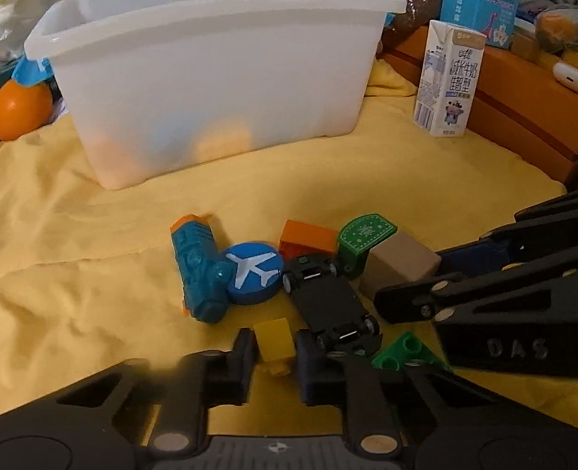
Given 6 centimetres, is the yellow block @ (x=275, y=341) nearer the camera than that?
No
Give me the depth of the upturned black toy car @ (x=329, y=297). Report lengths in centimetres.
Around 16.4 centimetres
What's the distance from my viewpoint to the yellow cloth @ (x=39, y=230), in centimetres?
Around 19.7 centimetres
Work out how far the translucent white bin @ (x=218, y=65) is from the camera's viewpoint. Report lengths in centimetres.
Around 20.8 centimetres
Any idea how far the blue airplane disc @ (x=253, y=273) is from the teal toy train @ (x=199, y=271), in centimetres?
Around 2.8 centimetres
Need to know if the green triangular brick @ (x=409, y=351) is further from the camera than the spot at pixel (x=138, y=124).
No
